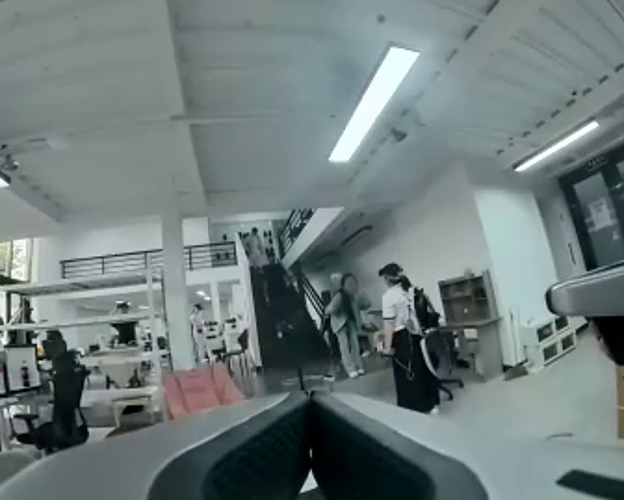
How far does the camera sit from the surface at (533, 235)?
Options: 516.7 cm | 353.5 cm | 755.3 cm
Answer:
353.5 cm
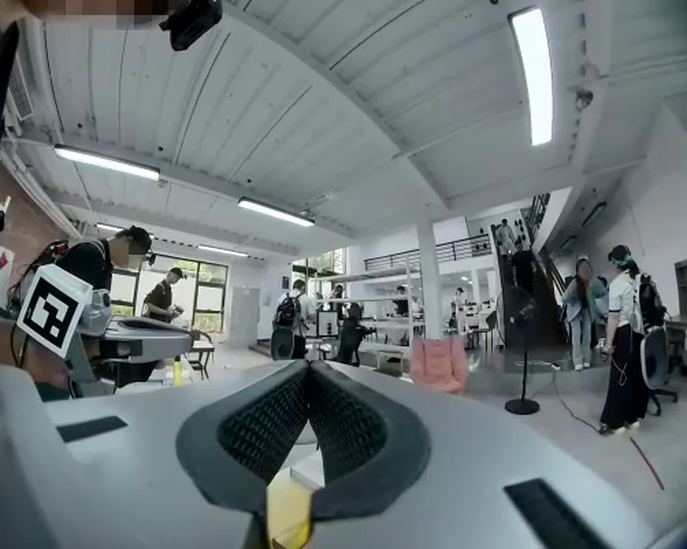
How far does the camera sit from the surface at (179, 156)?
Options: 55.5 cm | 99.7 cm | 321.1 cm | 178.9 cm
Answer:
178.9 cm
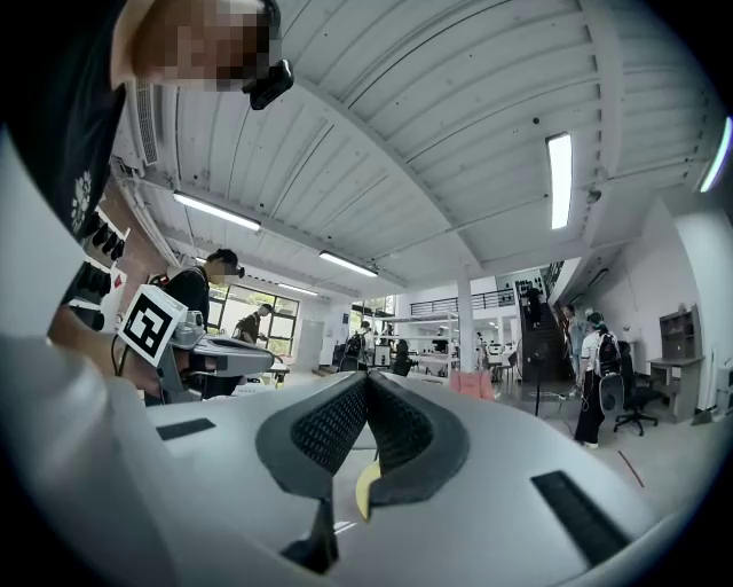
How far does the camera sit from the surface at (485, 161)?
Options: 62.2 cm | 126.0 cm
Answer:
126.0 cm
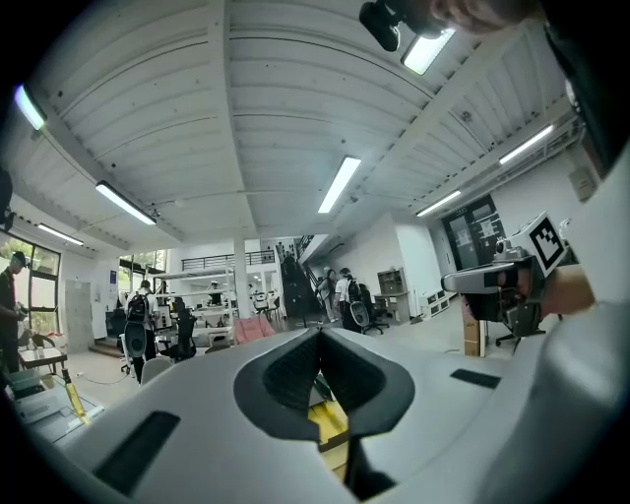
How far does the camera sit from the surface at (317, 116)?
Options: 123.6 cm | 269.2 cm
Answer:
123.6 cm
